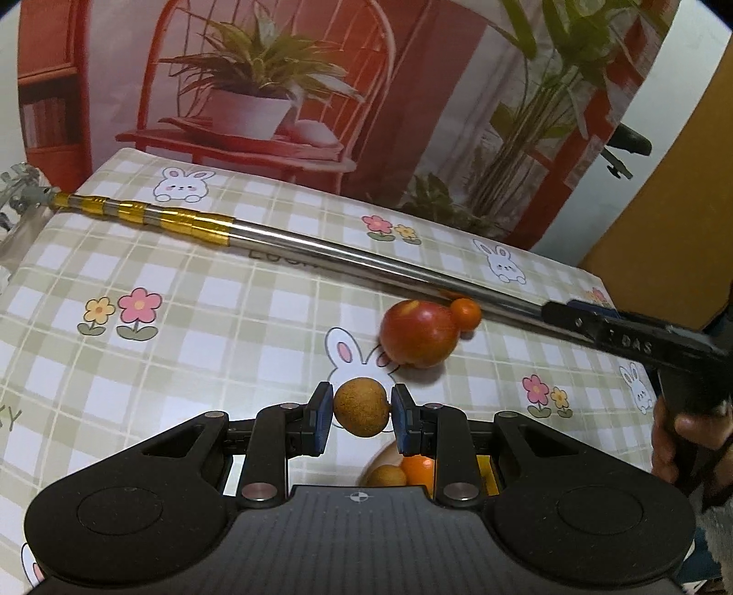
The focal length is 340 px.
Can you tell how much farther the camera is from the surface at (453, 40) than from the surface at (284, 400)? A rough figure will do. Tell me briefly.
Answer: Looks like 159 millimeters.
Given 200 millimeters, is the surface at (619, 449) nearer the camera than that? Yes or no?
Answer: No
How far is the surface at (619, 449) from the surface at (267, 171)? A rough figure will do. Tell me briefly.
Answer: 728 millimeters
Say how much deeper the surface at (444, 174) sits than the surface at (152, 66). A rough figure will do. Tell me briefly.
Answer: The gap is 255 millimeters.
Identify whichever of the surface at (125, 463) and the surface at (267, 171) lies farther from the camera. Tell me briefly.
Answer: The surface at (267, 171) is more distant.
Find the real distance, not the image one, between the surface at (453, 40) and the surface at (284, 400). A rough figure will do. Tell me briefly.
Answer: Just about 571 millimeters.
